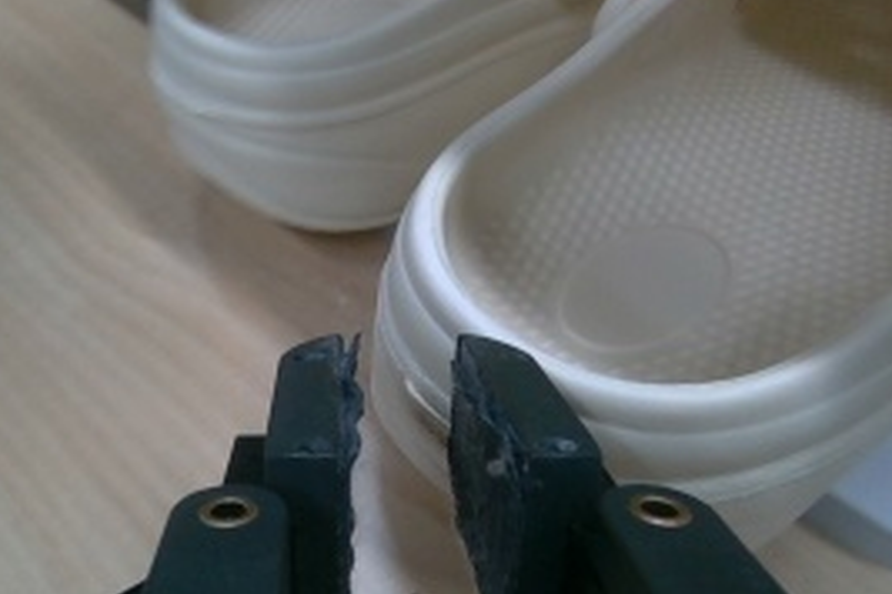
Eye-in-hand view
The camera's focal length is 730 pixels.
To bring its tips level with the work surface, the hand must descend 6 centimetres.
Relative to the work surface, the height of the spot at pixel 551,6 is 5 centimetres.
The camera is 15 centimetres above the work surface.
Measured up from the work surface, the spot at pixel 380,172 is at 3 centimetres.
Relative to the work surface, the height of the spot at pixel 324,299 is 0 centimetres.
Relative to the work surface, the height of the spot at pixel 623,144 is 4 centimetres.
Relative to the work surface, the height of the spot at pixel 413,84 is 5 centimetres.
